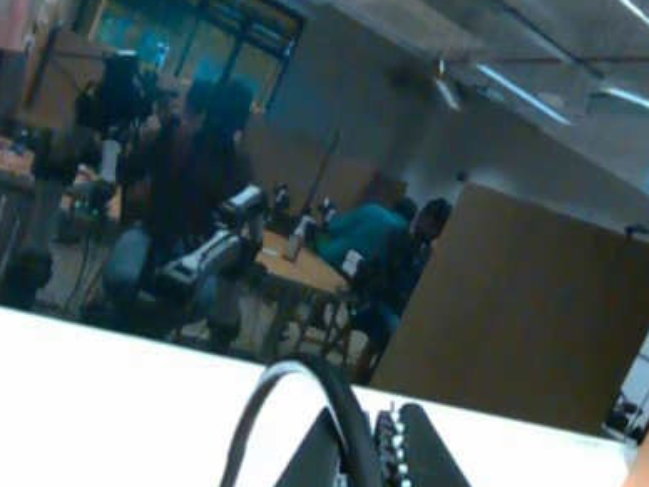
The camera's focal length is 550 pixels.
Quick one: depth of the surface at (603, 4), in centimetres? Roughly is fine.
258 centimetres

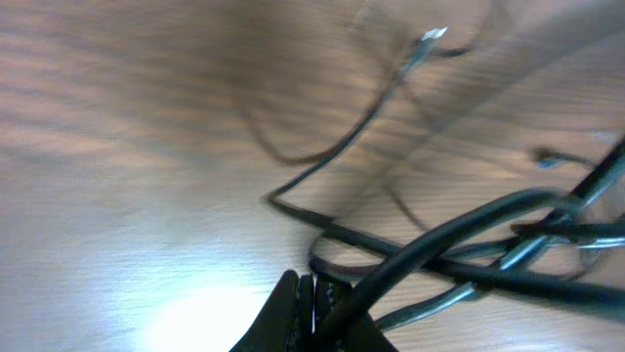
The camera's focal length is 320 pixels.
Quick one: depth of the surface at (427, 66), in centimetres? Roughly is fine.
26 centimetres

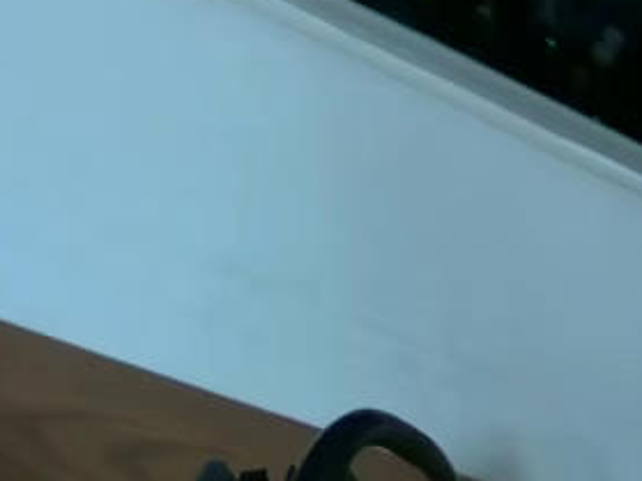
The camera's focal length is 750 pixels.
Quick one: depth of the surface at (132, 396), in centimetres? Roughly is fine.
67 centimetres

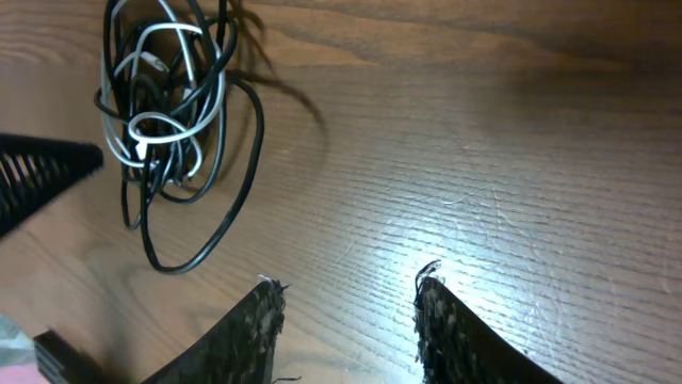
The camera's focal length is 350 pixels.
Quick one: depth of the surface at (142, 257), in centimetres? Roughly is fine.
34 centimetres

